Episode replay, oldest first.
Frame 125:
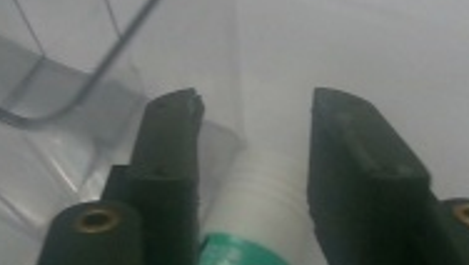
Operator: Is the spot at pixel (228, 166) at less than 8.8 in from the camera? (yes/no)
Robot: yes
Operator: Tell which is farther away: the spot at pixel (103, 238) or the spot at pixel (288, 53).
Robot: spot at pixel (288, 53)
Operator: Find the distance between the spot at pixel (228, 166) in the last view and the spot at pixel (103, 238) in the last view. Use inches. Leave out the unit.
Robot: 3.9
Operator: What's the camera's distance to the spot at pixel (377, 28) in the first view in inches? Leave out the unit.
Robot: 7.8
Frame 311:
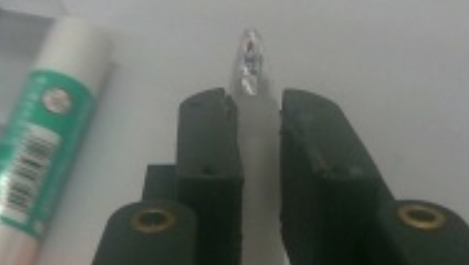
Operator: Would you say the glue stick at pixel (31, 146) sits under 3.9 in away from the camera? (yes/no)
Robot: no
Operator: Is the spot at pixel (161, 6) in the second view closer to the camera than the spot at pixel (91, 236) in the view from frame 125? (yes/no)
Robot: no
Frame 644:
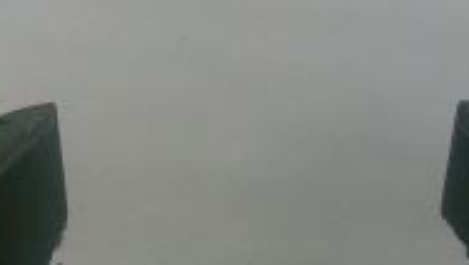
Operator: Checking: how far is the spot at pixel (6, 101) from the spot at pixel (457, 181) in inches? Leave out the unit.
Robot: 5.4
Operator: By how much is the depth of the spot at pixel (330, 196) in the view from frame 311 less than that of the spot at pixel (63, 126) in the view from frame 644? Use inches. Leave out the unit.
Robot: 3.5
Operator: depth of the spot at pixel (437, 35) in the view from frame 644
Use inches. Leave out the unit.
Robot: 7.0
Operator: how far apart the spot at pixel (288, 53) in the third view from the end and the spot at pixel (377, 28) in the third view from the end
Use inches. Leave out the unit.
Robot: 1.4
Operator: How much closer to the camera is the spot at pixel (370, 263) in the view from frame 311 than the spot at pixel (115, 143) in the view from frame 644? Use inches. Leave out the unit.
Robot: 3.3
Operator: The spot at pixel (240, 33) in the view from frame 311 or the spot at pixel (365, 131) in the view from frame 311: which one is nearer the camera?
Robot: spot at pixel (365, 131) in the view from frame 311
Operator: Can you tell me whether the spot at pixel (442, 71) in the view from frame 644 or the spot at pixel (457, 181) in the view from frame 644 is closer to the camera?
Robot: spot at pixel (457, 181) in the view from frame 644
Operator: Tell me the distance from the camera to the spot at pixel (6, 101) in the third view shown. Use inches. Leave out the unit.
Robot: 6.8
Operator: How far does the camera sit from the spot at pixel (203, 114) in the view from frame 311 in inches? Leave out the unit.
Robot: 3.9
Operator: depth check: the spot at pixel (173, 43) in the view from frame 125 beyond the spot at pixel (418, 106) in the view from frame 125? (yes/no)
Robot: no
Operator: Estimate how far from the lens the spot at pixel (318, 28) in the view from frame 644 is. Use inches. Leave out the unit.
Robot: 7.1
